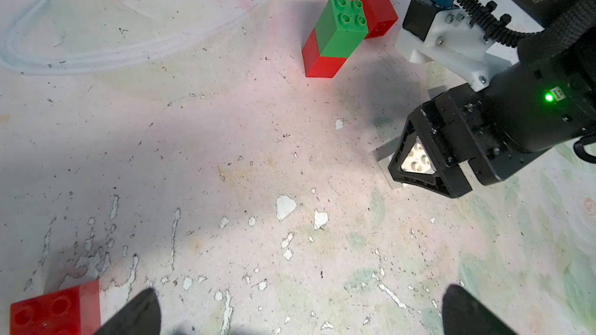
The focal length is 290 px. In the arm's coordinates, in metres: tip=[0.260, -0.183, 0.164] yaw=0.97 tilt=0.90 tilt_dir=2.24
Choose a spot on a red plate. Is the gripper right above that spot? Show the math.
Red plate: at (50, 319)
Where the gripper would land: (235, 267)
Gap right in the image ≈ -0.105 m
Gap up in the image ≈ -0.021 m
Image right, in the arm's axes = (cos(yaw), sin(yaw)) = (cos(0.97), sin(0.97)) = (0.565, 0.825)
Image up, in the arm's axes = (-sin(yaw), cos(yaw)) = (-0.825, 0.565)
Move = gap right · image right + gap up · image up = -0.105 · (0.565, 0.825) + (-0.021) · (-0.825, 0.565) = (-0.042, -0.098) m
Target = tip + move = (0.260, -0.183) + (-0.042, -0.098) = (0.218, -0.281) m
Distance to move = √((-0.042)² + (-0.098)²) = 0.107 m
Lined up (within 0.02 m)? 0.107 ≥ 0.02, so no
